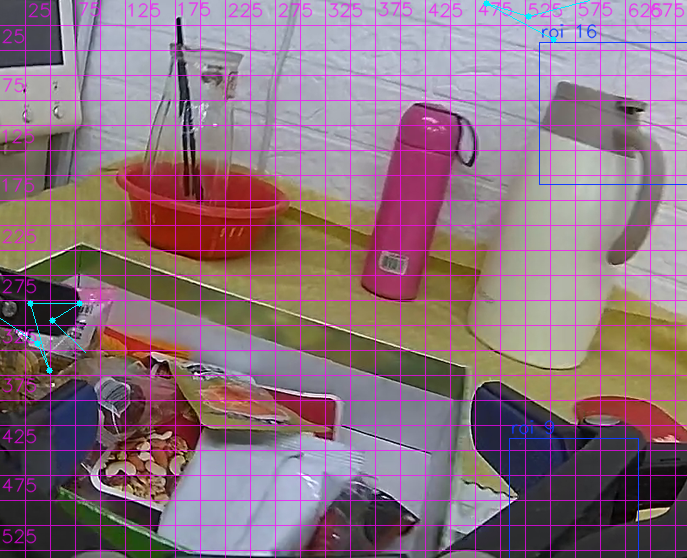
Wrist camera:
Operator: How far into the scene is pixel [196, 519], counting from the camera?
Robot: The distance between the lens and pixel [196, 519] is 23.8 cm.
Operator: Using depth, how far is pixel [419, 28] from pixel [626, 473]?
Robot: The estimated distance from pixel [626, 473] to pixel [419, 28] is 64.2 cm.
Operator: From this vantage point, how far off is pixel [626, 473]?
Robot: The image puts pixel [626, 473] at a depth of 7.9 cm.
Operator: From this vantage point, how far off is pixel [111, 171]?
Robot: Looking through the camera, pixel [111, 171] is about 79.2 cm away.
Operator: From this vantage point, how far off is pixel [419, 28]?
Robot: The estimated depth of pixel [419, 28] from the camera is 64.4 cm.
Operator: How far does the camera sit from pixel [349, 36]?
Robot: Pixel [349, 36] has a depth from the camera of 67.2 cm.
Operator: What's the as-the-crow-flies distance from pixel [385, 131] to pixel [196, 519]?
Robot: In the real scene, pixel [385, 131] and pixel [196, 519] are separated by 53.4 cm, point to point.
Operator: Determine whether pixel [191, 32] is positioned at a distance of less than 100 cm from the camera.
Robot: yes
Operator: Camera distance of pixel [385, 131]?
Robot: From the viewpoint of this photo, pixel [385, 131] is 69.0 cm away.
